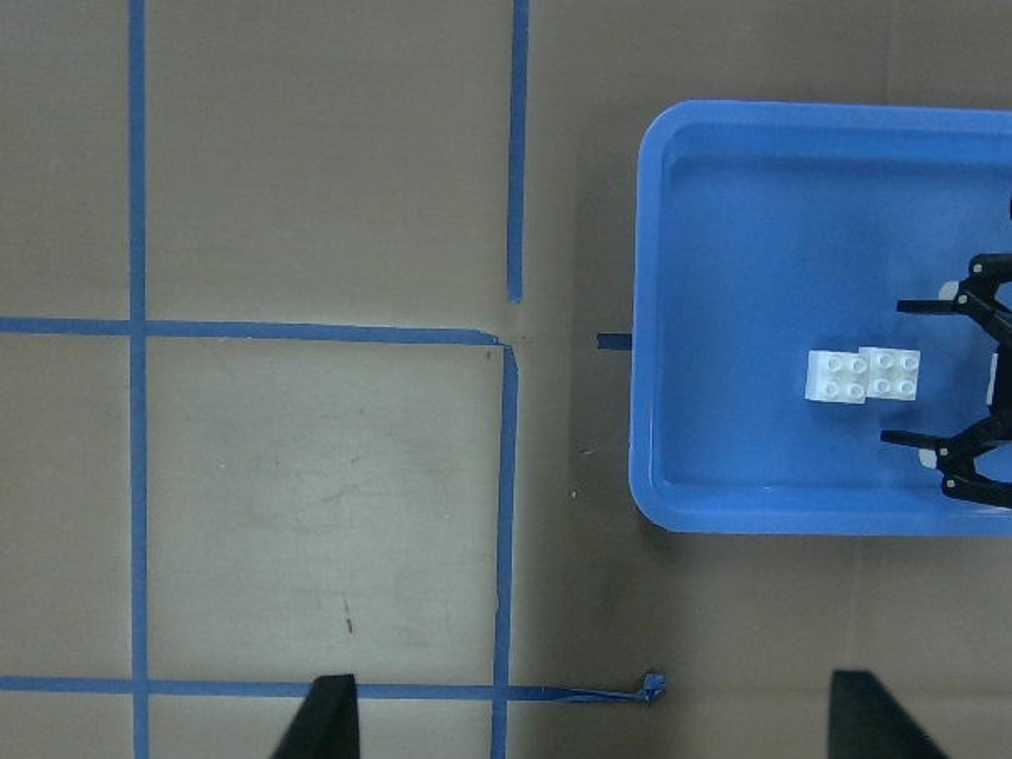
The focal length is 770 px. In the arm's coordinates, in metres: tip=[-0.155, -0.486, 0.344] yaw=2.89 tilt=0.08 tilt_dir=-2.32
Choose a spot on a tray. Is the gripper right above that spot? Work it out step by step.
Tray: at (791, 217)
Spot straight below the gripper: (539, 469)
Offset right in the picture ≈ 0.167 m
Offset up in the picture ≈ 0.162 m
Picture right, in the arm's axes = (cos(yaw), sin(yaw)) = (cos(2.89), sin(2.89)) = (-0.969, 0.249)
Picture up, in the arm's axes = (-sin(yaw), cos(yaw)) = (-0.249, -0.969)
Move = offset right · picture right + offset up · picture up = 0.167 · (-0.969, 0.249) + 0.162 · (-0.249, -0.969) = (-0.202, -0.115) m
Target = tip + move = (-0.155, -0.486) + (-0.202, -0.115) = (-0.357, -0.601) m
Distance to move = √((-0.202)² + (-0.115)²) = 0.232 m
Lined up (within 0.02 m)? 0.232 ≥ 0.02, so no
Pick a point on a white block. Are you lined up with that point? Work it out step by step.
White block: at (836, 374)
Spot straight below the gripper: (539, 469)
Offset right in the picture ≈ 0.189 m
Offset up in the picture ≈ 0.059 m
Picture right, in the arm's axes = (cos(yaw), sin(yaw)) = (cos(2.89), sin(2.89)) = (-0.969, 0.249)
Picture up, in the arm's axes = (-sin(yaw), cos(yaw)) = (-0.249, -0.969)
Move = offset right · picture right + offset up · picture up = 0.189 · (-0.969, 0.249) + 0.059 · (-0.249, -0.969) = (-0.198, -0.010) m
Target = tip + move = (-0.155, -0.486) + (-0.198, -0.010) = (-0.353, -0.496) m
Distance to move = √((-0.198)² + (-0.010)²) = 0.198 m
Lined up (within 0.02 m)? 0.198 ≥ 0.02, so no
